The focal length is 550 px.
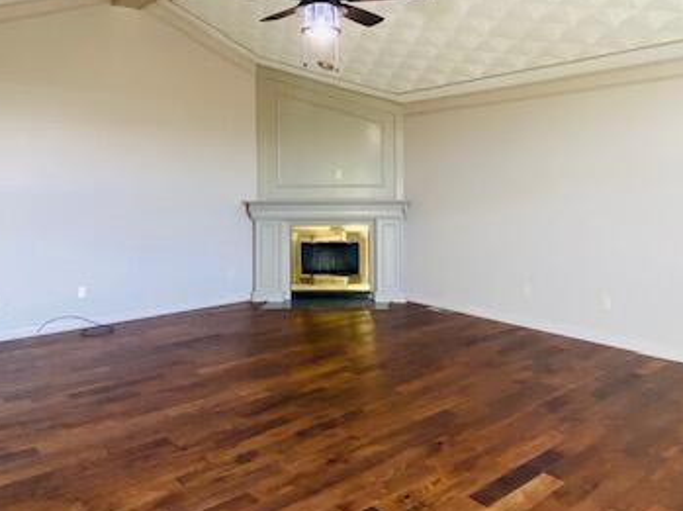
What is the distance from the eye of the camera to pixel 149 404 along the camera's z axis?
3690mm

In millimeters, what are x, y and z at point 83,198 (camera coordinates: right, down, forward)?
(-2438, -575, 5339)

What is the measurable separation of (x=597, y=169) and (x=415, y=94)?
2.25m

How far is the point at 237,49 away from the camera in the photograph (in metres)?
5.99

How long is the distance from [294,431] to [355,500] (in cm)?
76

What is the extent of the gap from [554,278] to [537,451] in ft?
8.33

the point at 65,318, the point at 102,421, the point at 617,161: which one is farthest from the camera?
the point at 65,318

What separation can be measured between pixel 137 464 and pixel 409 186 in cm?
451

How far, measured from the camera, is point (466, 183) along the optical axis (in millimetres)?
5880

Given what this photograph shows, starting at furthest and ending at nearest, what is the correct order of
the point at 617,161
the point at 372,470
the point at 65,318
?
the point at 65,318, the point at 617,161, the point at 372,470

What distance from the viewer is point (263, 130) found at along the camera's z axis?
645 cm

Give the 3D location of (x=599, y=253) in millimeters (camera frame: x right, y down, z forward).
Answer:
(2335, -35, 4779)

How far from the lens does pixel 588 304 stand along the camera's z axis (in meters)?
4.90

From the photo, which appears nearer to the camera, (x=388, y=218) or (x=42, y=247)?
(x=42, y=247)

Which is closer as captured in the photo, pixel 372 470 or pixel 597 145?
pixel 372 470

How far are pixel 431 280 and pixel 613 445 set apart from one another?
11.5 ft

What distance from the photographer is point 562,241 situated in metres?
5.04

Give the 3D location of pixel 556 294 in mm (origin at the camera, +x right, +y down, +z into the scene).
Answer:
(2066, 350, 5134)

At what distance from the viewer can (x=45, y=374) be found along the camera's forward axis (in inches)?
167

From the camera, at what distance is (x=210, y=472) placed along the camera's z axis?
9.31ft

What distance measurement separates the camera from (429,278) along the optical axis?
21.1 ft

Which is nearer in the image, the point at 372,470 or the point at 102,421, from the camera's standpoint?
the point at 372,470

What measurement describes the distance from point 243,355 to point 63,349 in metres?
1.52
